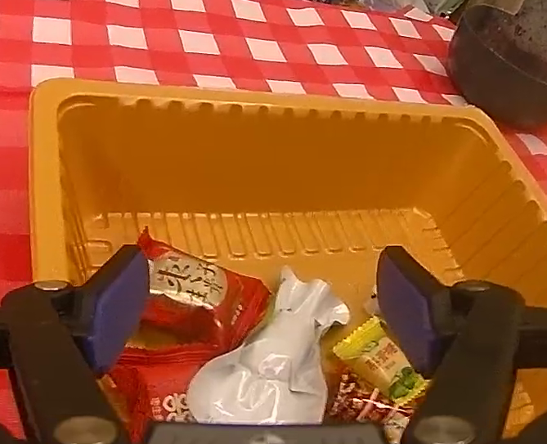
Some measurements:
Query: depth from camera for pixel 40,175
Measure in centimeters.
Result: Somewhere near 23.0 cm.
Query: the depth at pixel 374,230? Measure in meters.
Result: It's about 0.367 m away.
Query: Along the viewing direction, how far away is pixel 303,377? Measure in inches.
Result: Roughly 9.8 in.
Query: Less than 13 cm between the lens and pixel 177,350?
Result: No
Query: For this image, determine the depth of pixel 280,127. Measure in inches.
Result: 12.5 in.
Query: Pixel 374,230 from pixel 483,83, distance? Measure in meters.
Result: Roughly 0.203 m in a straight line.
